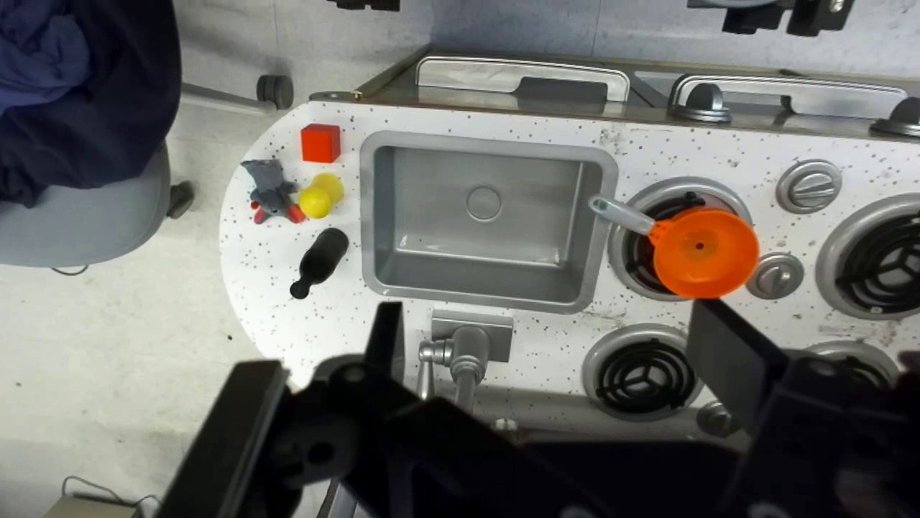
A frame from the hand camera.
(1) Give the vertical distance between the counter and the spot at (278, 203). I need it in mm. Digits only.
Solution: 24
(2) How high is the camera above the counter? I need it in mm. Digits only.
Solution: 500
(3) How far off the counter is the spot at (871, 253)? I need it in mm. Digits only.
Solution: 15
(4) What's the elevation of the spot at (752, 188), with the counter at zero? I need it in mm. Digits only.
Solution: 0
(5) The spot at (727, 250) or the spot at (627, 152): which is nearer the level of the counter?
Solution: spot at (627, 152)
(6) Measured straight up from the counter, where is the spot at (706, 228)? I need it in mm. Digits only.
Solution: 26
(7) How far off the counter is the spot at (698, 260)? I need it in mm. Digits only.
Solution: 27
